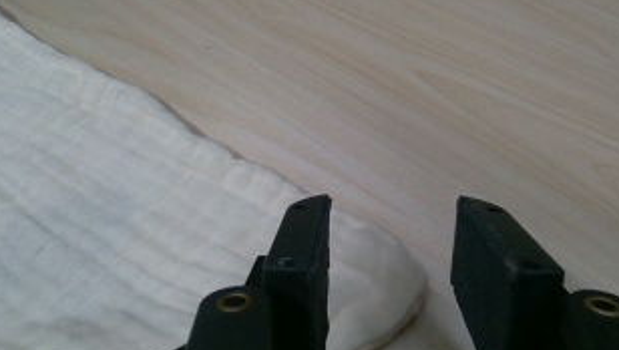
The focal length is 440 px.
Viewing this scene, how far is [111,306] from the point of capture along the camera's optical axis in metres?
0.139

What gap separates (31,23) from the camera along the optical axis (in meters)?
0.217

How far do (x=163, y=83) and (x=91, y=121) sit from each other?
0.031m

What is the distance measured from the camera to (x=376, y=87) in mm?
173

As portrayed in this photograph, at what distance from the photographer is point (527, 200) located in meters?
0.140

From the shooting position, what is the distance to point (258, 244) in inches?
5.65

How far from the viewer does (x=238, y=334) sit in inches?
2.40

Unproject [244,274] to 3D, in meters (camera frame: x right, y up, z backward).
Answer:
(-0.020, -0.031, -0.139)

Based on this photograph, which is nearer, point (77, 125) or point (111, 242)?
point (111, 242)

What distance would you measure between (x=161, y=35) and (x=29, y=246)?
103mm

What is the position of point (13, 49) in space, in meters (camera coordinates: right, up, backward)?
(-0.131, 0.055, -0.209)

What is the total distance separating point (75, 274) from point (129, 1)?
0.136m

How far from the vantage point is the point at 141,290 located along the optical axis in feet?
0.461

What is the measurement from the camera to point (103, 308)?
0.456ft

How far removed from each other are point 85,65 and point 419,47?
0.142 meters

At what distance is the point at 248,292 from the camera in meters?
0.071

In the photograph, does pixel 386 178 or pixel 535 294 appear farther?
pixel 386 178

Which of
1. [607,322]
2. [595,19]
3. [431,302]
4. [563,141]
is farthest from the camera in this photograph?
[595,19]

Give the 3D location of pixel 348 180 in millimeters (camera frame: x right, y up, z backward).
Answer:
(14, -2, -152)

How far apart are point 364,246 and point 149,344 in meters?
0.071

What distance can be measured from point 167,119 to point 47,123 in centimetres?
4.9

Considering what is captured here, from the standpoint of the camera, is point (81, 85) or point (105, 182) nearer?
point (105, 182)

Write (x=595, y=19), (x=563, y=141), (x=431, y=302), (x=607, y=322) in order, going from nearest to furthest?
(x=607, y=322), (x=431, y=302), (x=563, y=141), (x=595, y=19)
